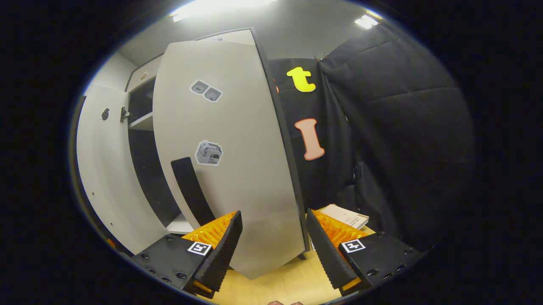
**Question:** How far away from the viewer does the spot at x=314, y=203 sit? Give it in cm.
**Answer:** Depth: 83.3 cm.

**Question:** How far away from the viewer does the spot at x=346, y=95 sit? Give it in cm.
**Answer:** Depth: 74.0 cm.

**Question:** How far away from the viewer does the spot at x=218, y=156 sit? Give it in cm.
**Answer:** Depth: 23.5 cm.

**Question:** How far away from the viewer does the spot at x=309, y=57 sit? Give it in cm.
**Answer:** Depth: 87.4 cm.

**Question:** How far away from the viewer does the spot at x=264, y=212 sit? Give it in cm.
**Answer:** Depth: 27.6 cm.

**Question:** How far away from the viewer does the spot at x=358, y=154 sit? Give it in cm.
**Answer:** Depth: 81.2 cm.

